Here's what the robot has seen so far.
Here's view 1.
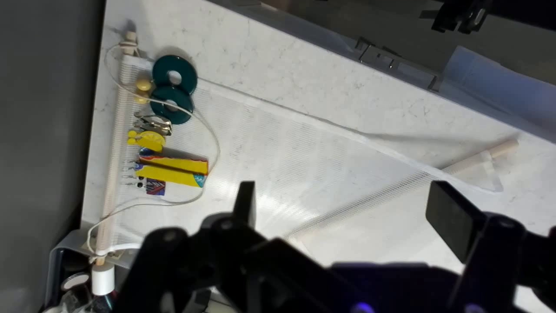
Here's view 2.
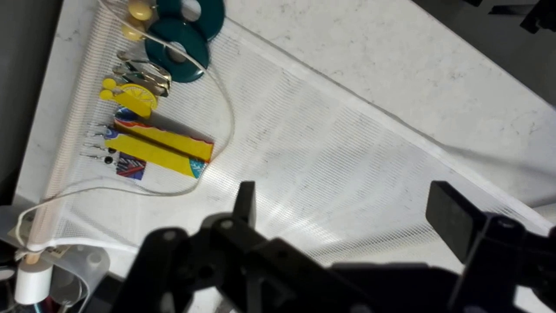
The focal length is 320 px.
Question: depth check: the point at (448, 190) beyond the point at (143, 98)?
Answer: Nope.

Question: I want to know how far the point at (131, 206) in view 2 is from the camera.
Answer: 14.5 inches.

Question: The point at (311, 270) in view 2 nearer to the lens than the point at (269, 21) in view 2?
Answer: Yep.

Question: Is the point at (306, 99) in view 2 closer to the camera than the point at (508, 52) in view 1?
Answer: Yep.

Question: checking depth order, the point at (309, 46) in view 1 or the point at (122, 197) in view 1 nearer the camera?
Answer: The point at (309, 46) in view 1.

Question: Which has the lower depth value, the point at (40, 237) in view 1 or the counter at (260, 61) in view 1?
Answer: The counter at (260, 61) in view 1.

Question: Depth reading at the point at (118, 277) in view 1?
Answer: 20.3 inches.

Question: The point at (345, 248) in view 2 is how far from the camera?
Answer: 14.6 inches.

